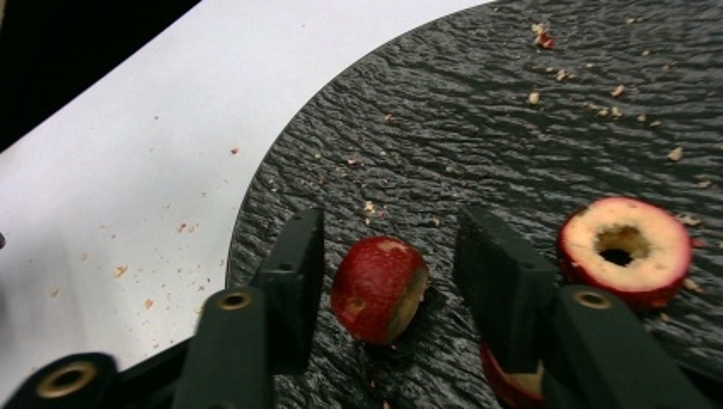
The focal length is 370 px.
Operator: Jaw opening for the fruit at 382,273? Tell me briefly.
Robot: About 23 mm, judging by the image.
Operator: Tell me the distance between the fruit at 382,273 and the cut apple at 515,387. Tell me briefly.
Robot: Somewhere around 36 mm.
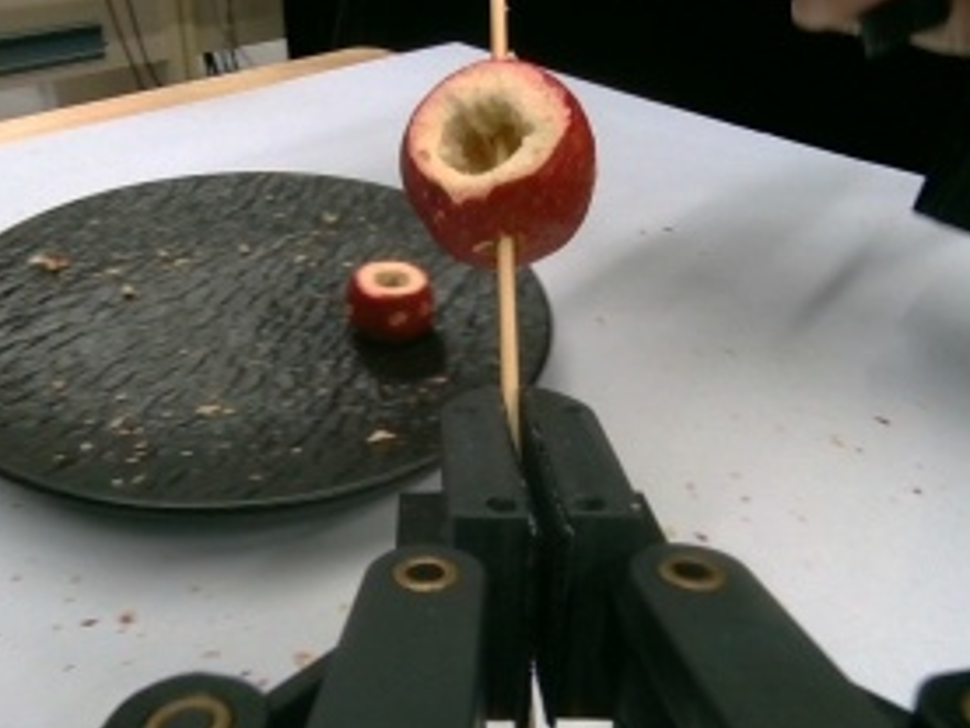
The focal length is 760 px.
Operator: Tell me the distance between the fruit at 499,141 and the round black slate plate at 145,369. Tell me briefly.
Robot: Somewhere around 175 mm.
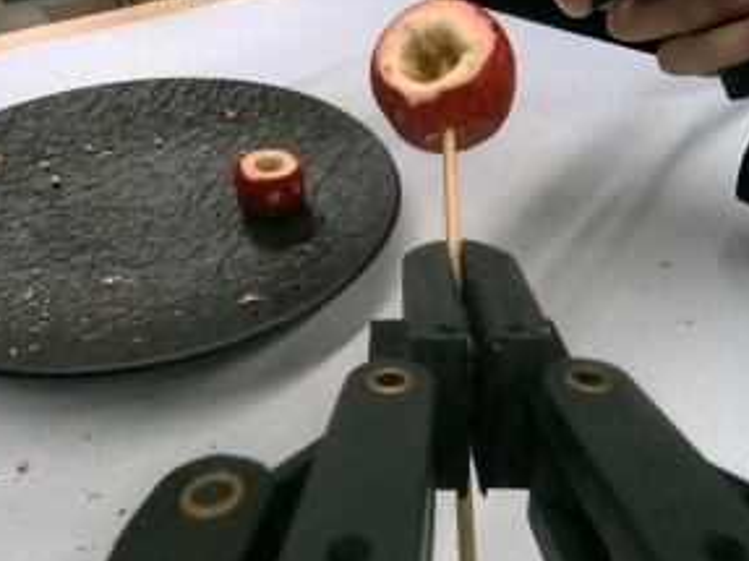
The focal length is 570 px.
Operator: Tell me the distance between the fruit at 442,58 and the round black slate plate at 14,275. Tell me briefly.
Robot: Somewhere around 178 mm.
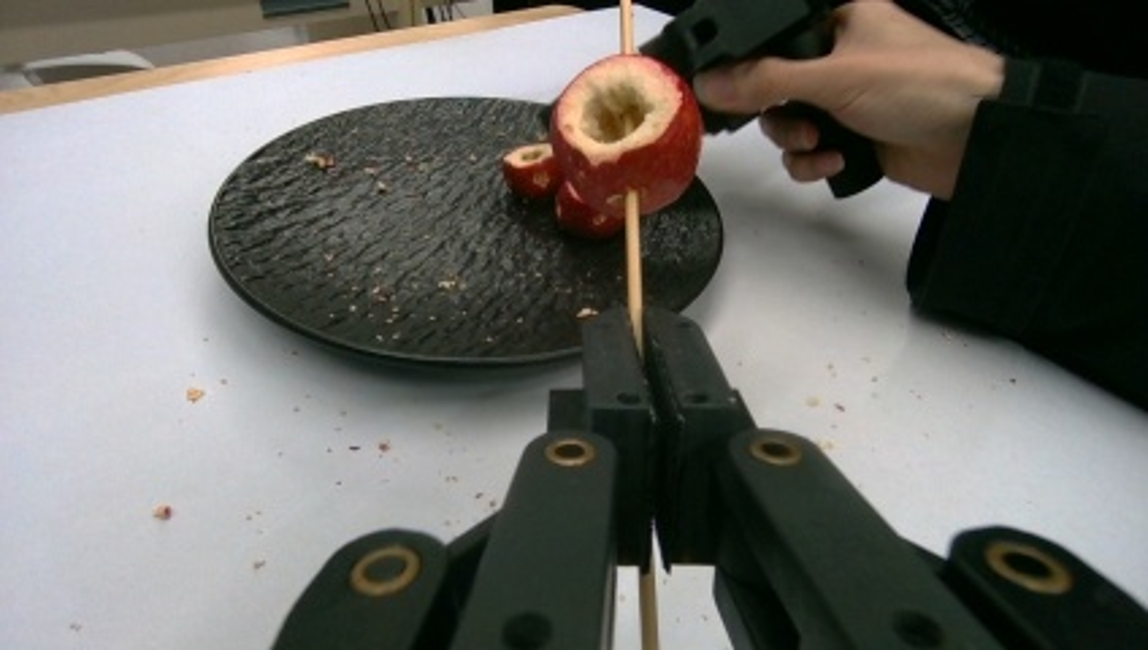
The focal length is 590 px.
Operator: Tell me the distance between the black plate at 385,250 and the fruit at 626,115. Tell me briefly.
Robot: Somewhere around 153 mm.
